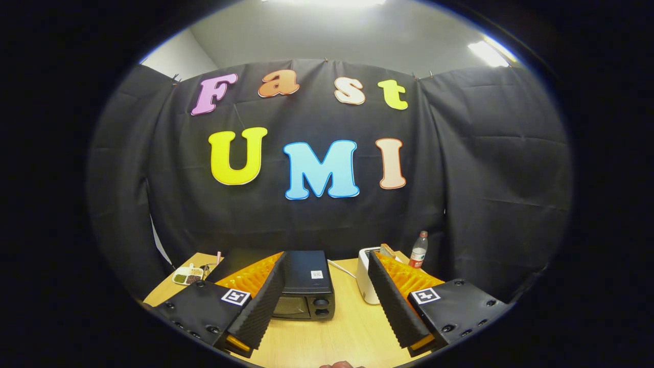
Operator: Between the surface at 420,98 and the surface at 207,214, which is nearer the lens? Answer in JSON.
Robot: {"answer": "surface at 207,214"}
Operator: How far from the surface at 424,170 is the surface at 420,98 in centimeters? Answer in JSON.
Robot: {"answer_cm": 55}
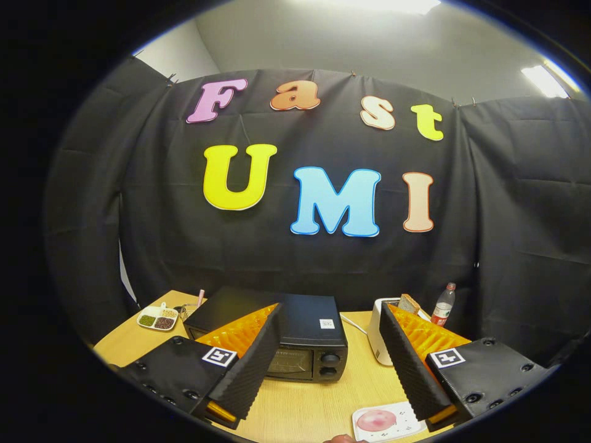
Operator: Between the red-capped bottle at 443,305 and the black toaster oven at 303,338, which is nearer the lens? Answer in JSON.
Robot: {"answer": "black toaster oven"}
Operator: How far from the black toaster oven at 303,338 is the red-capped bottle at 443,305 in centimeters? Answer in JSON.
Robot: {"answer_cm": 50}
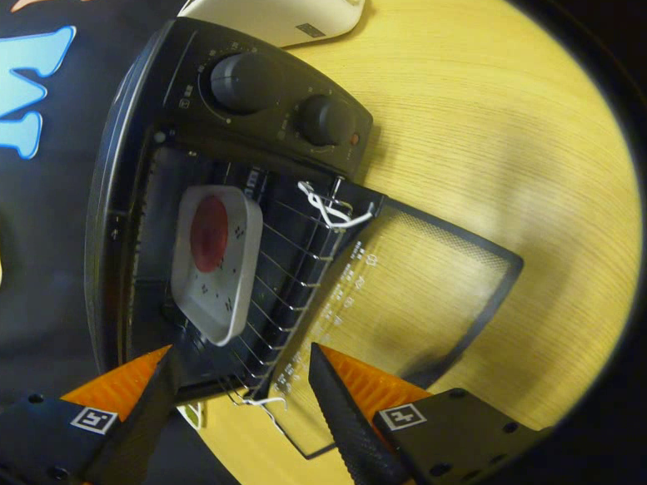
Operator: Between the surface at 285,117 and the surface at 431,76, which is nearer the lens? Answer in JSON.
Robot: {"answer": "surface at 285,117"}
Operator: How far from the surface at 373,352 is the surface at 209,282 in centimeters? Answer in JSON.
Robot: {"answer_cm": 17}
